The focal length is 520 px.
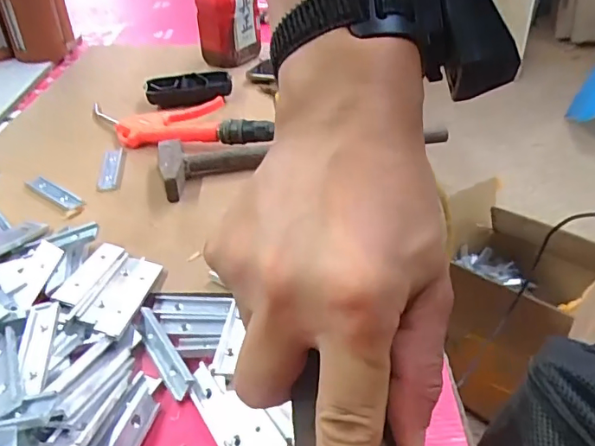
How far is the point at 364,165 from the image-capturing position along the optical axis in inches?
7.70

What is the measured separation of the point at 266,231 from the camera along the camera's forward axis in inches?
7.21

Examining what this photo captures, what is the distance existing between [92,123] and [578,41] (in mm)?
2436

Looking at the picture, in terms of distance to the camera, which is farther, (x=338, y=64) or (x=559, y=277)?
(x=559, y=277)

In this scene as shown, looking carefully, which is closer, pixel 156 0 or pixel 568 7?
pixel 156 0

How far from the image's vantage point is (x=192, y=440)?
1.025 feet

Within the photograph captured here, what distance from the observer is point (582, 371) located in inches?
15.58

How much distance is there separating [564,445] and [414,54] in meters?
0.309

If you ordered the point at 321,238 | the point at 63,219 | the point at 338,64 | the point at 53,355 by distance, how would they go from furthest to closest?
the point at 63,219 > the point at 53,355 > the point at 338,64 > the point at 321,238

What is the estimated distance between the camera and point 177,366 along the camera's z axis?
1.122ft

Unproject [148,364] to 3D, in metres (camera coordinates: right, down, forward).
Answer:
(-0.103, 0.097, 0.355)

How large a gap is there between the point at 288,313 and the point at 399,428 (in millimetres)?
62

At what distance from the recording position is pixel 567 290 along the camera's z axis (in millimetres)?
1095

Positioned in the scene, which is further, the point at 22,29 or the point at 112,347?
the point at 22,29

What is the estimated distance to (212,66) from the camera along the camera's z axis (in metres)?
0.750

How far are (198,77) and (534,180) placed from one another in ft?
4.216

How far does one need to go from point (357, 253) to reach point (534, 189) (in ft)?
5.280

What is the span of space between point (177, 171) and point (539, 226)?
87.0cm

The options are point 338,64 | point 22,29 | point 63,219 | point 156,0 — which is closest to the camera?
point 338,64

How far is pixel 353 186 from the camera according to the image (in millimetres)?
190

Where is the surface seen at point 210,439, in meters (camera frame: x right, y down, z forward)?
(-0.052, 0.131, 0.312)

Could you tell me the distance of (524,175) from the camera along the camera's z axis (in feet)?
5.379

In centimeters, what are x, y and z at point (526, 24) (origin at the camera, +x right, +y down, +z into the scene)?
(93.2, -80.9, 210.2)
